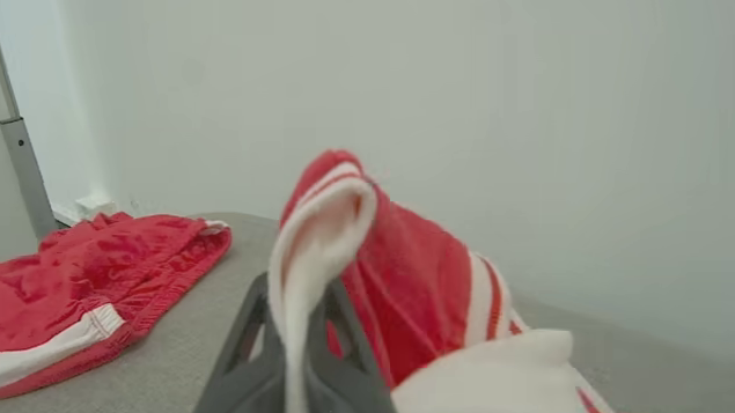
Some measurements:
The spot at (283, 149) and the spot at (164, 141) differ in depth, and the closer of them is the spot at (283, 149).
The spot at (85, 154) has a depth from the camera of 114.4 cm.
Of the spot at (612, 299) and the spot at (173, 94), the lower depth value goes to the spot at (612, 299).
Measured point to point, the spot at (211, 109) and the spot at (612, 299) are 59.6 cm apart.
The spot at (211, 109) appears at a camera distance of 84.4 cm.
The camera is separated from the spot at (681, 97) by 48.0 cm.
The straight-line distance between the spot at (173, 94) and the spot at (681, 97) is 69.6 cm.
